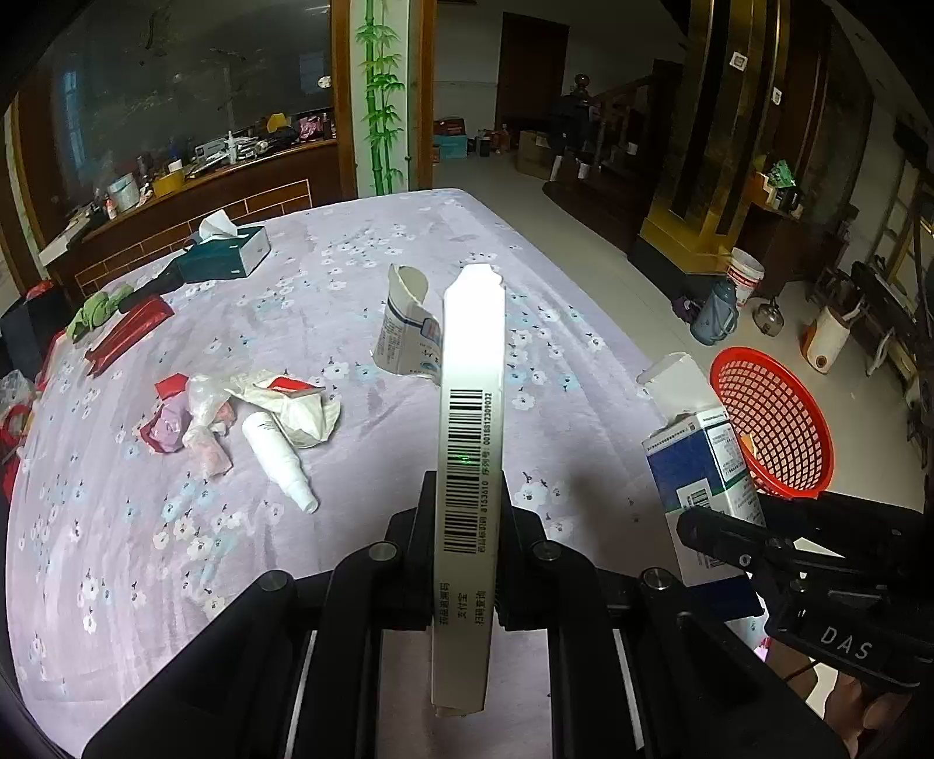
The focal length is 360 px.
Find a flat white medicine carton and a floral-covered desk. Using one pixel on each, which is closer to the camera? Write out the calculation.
Flat white medicine carton: at (470, 408), depth ≈ 7.6 cm
Floral-covered desk: at (262, 540), depth ≈ 22.2 cm
Comparison: 7.6 < 22.2
Closer to the camera: flat white medicine carton
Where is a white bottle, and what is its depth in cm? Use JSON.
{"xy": [280, 462], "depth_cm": 24.4}
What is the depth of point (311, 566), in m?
0.215
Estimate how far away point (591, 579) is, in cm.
6.8
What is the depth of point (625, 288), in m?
1.881
